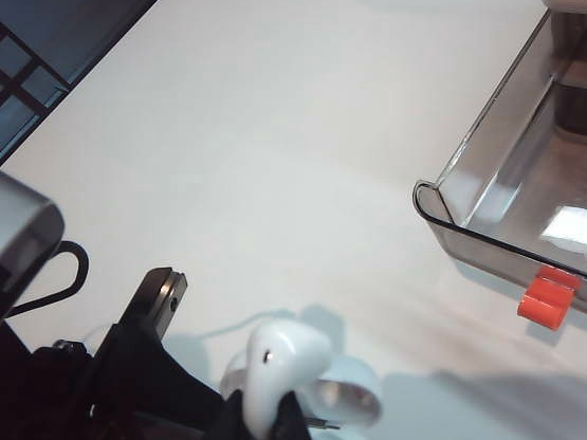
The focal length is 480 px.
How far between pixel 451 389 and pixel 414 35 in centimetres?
30.9

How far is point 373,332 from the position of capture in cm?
29.2

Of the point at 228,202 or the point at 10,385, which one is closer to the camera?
the point at 10,385

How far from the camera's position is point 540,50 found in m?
0.241

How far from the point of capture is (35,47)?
2680 millimetres

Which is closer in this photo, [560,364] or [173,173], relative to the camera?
[560,364]

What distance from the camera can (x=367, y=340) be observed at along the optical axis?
0.956 feet

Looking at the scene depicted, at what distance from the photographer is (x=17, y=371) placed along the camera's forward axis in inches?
6.13

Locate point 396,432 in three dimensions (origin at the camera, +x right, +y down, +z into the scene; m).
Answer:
(0.055, 0.113, 0.255)

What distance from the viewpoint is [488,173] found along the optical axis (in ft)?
0.790

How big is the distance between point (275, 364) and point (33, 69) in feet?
10.204

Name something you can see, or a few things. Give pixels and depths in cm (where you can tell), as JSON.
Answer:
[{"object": "case", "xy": [347, 416]}, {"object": "earphone", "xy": [283, 368], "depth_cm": 9.0}]

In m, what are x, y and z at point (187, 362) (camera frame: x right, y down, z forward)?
(-0.076, 0.102, 0.348)

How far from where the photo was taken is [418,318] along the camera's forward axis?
283 millimetres

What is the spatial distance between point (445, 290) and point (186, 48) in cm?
48.6

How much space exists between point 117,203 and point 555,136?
1.319 feet

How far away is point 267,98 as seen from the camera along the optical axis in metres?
0.480

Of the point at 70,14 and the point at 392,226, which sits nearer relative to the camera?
the point at 392,226
